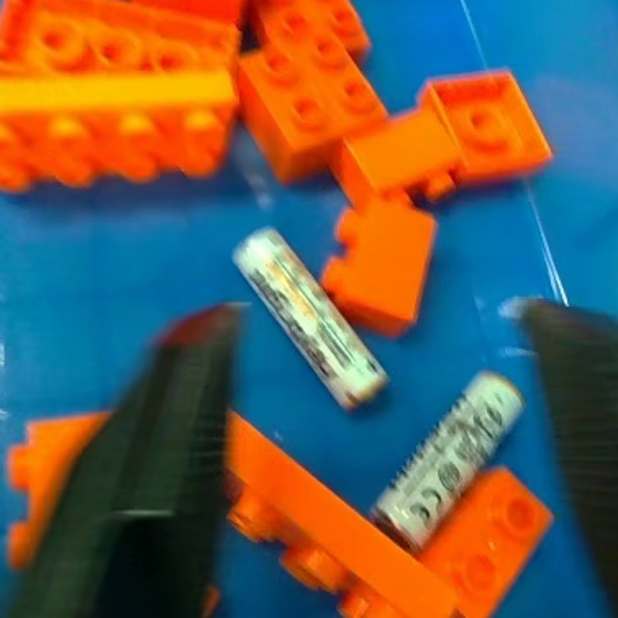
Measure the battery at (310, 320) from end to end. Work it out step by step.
Real span ≈ 4.8 cm
Edge pixels: (249, 238), (369, 398)
Apparent span = √((369 - 249)² + (398 - 238)²) = 200 px
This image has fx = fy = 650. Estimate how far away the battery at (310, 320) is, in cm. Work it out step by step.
Distance from the camera = focal length × real span / apparent span = 650 × 4.8 / 200 = 15.6 cm
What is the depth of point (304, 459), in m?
0.153
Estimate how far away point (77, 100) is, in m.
0.145
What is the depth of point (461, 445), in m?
0.153
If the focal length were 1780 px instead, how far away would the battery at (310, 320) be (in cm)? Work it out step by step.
Distance from the camera = focal length × real span / apparent span = 1780 × 4.8 / 200 = 42.7 cm
